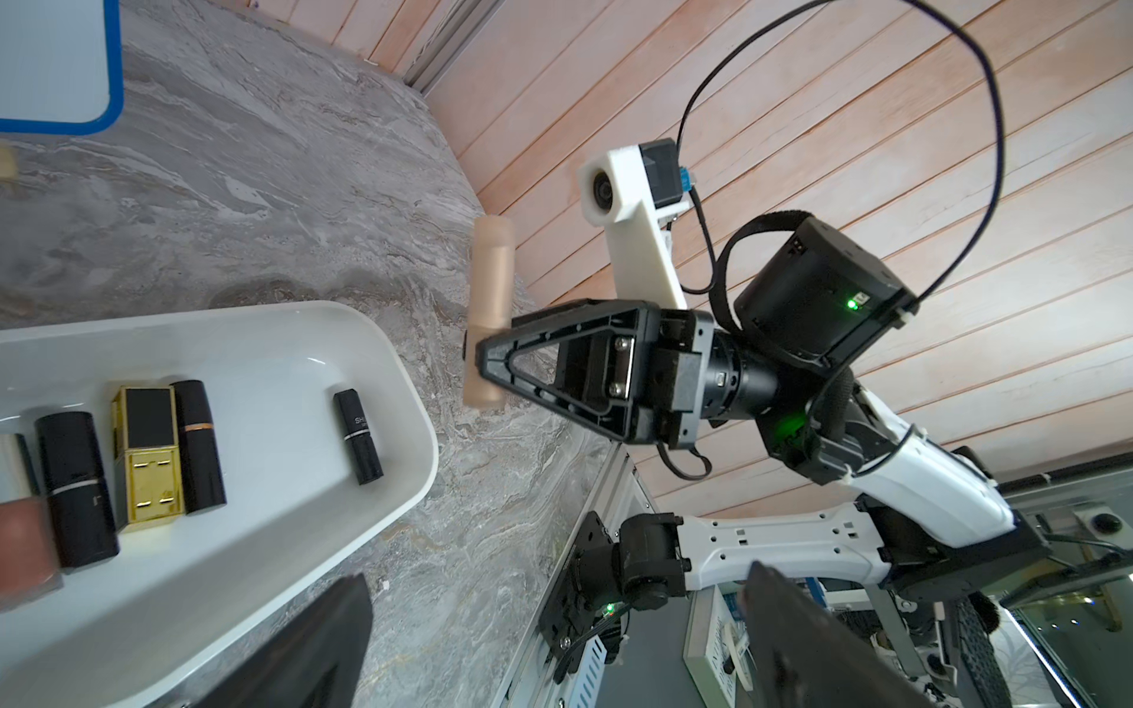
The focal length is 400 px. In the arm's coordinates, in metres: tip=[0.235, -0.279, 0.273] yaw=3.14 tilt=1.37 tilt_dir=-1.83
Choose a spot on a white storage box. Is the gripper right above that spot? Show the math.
White storage box: pixel (143, 615)
Where the gripper would land: (189, 694)
Error right in the picture ≈ -0.038 m
Error up in the picture ≈ 0.028 m
Picture right, in the arm's axes = (cos(yaw), sin(yaw)) = (cos(3.14), sin(3.14)) = (-1.000, 0.002)
Picture up, in the arm's axes = (-sin(yaw), cos(yaw)) = (-0.002, -1.000)
Move = error right × picture right + error up × picture up = -0.038 × (-1.000, 0.002) + 0.028 × (-0.002, -1.000) = (0.038, -0.028) m
New position = tip + move = (0.235, -0.279) + (0.038, -0.028) = (0.273, -0.307) m
Distance to move = √(0.038² + (-0.028)²) = 0.047 m
Lined up (within 0.02 m)? 0.047 ≥ 0.02, so no
